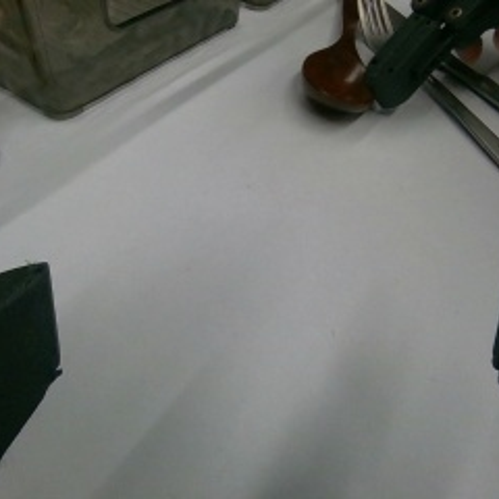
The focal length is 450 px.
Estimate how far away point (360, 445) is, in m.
0.130
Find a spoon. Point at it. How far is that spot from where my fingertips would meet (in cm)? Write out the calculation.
Where the fingertips would meet: at (273, 279), depth ≈ 11.4 cm
Spoon: at (333, 67), depth ≈ 23.0 cm
Ahead = object depth - fingertip depth = 23.0 - 11.4 = 11.6 cm
Right of the fingertips ≈ 4.1 cm
Down from the fingertips ≈ -10.1 cm
Total distance = √(ahead² + right² + down²) = √(11.6² + 4.1² + (-10.1)²) = 15.9 cm
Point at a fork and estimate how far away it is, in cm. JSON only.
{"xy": [377, 25], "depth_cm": 30.4}
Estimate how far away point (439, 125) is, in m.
0.239
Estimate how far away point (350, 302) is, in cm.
16.2
